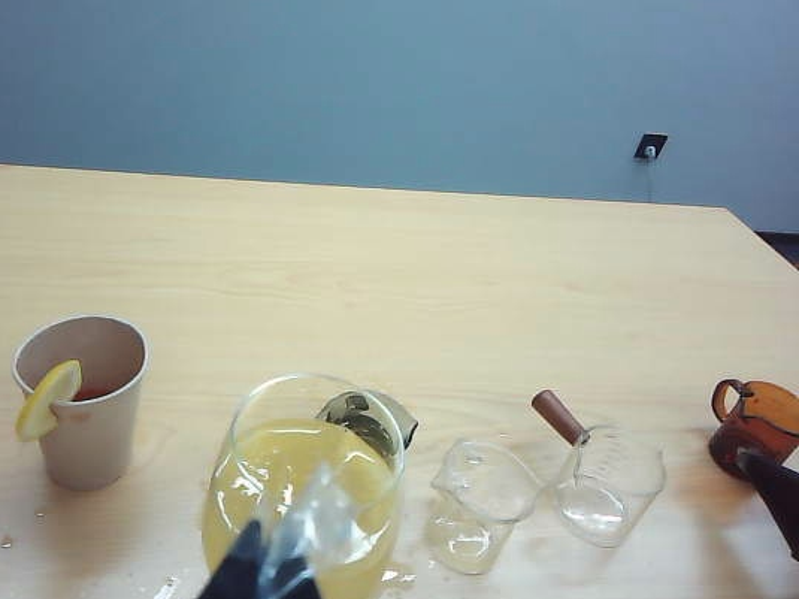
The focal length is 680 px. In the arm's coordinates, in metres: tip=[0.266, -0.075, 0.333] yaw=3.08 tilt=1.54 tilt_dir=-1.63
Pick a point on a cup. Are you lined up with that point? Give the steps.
Cup: pixel (87, 453)
Where the gripper would land, going straight down: below the picture
Error right in the picture: about -0.114 m
Error up in the picture: about 0.233 m
Picture right, in the arm's axes = (cos(yaw), sin(yaw)) = (cos(3.08), sin(3.08)) = (-0.998, 0.062)
Picture up, in the arm's axes = (-sin(yaw), cos(yaw)) = (-0.062, -0.998)
Move = error right * picture right + error up * picture up = -0.114 * (-0.998, 0.062) + 0.233 * (-0.062, -0.998) = (0.099, -0.240) m
Target = tip + move = (0.266, -0.075) + (0.099, -0.240) = (0.365, -0.315) m
Length of the move = sqrt(0.099^2 + (-0.240)^2) = 0.260 m
Lined up (within 0.02 m)? 0.260 >= 0.02, so no
